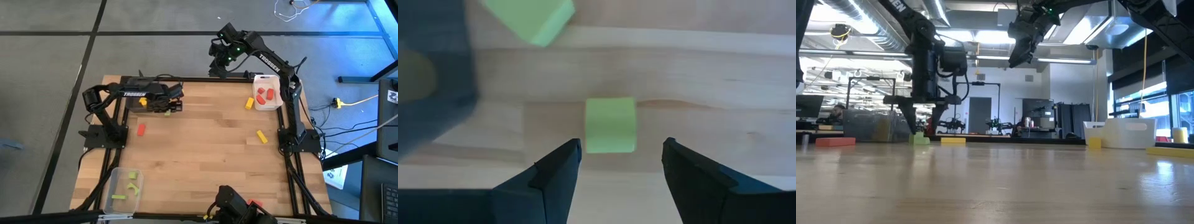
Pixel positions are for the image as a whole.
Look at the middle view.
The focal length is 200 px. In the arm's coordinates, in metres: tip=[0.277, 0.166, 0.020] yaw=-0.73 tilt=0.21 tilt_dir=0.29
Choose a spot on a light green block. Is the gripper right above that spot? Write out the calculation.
Light green block: pixel (610, 124)
Where the gripper would land: (612, 141)
Error right in the image: about -0.002 m
Error up in the image: about 0.011 m
Image right, in the arm's axes = (cos(yaw), sin(yaw)) = (cos(-0.73), sin(-0.73)) = (0.745, -0.667)
Image up, in the arm's axes = (-sin(yaw), cos(yaw)) = (0.667, 0.745)
Move = error right * image right + error up * image up = -0.002 * (0.745, -0.667) + 0.011 * (0.667, 0.745) = (0.006, 0.010) m
Goal = tip + move = (0.277, 0.166) + (0.006, 0.010) = (0.283, 0.176) m
Distance to move = sqrt(0.006^2 + 0.010^2) = 0.012 m
Lined up (within 0.02 m)? 0.012 < 0.02, so yes
